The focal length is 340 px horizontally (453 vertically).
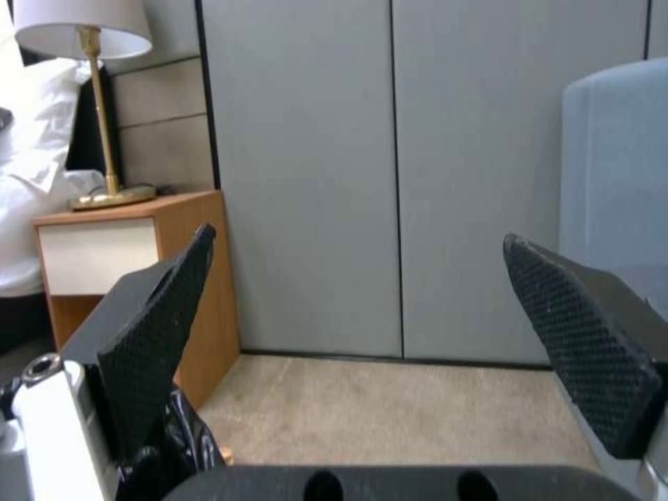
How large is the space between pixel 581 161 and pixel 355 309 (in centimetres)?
62.1

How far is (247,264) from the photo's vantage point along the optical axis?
109.8cm

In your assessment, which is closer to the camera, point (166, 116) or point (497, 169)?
point (497, 169)

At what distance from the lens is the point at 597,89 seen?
0.643 meters

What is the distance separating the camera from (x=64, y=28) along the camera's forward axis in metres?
0.882

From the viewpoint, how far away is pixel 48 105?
985mm

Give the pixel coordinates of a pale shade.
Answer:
[82, 26]

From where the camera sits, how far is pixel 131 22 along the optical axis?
88.4 cm

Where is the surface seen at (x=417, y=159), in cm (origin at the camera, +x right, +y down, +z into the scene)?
(22.0, -18.1, 90.5)

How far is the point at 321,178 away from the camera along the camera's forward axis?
981mm

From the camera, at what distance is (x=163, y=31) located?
100.9 cm

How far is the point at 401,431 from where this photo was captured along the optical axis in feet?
2.566

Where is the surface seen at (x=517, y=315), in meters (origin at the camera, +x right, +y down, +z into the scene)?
(0.496, 0.132, 0.917)

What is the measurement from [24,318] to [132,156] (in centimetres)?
45.7

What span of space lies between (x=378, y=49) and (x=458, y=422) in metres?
0.717

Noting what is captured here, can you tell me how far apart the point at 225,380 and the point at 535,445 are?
814 mm

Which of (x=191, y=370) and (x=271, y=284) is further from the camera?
(x=271, y=284)

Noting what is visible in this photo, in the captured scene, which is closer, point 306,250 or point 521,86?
point 521,86
